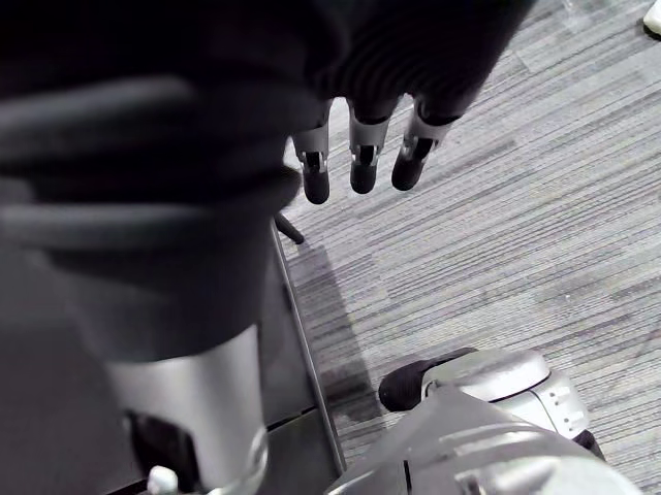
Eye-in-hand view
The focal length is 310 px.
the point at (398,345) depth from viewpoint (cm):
58
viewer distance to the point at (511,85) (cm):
64
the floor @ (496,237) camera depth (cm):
58
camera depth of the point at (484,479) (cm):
12
